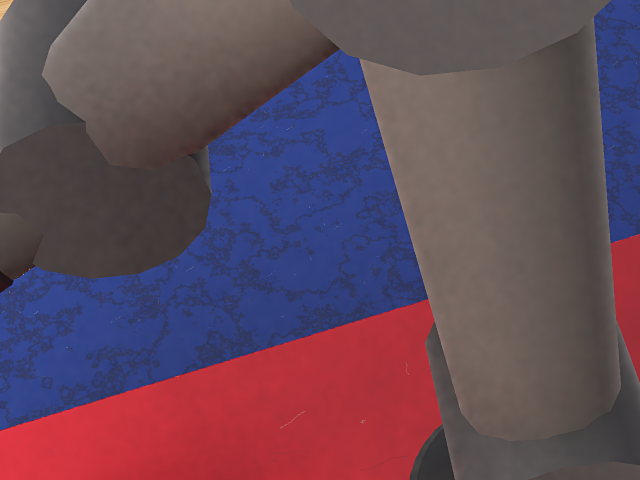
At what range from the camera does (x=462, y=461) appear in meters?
0.498

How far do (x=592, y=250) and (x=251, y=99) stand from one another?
130 millimetres

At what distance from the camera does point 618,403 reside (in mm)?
483

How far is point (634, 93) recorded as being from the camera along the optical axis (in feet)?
6.928

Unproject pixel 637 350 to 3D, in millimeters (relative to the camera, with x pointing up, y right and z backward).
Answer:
(-67, 193, -680)

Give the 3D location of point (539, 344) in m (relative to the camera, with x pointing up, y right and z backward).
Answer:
(-0.039, 0.082, -0.415)

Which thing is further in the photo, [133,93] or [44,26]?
[44,26]

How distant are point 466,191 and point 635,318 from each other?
38.1 centimetres

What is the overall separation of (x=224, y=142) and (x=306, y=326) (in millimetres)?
455

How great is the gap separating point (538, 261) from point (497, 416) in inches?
4.20

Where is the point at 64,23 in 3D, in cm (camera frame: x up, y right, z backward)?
(9.1, -10.7, -46.8)

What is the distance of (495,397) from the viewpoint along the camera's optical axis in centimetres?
45.0

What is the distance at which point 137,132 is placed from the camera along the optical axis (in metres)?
0.416

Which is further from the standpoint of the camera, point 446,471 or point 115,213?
point 446,471

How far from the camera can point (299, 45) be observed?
1.124ft

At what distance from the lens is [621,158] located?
6.561ft

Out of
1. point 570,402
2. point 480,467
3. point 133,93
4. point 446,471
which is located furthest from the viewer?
point 446,471

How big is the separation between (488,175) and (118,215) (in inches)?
7.26

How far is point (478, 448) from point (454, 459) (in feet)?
0.078

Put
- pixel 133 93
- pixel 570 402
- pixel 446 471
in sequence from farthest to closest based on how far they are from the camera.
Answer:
pixel 446 471 → pixel 570 402 → pixel 133 93

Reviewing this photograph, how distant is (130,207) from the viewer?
46.5cm

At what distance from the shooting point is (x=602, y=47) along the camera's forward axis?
2203 millimetres
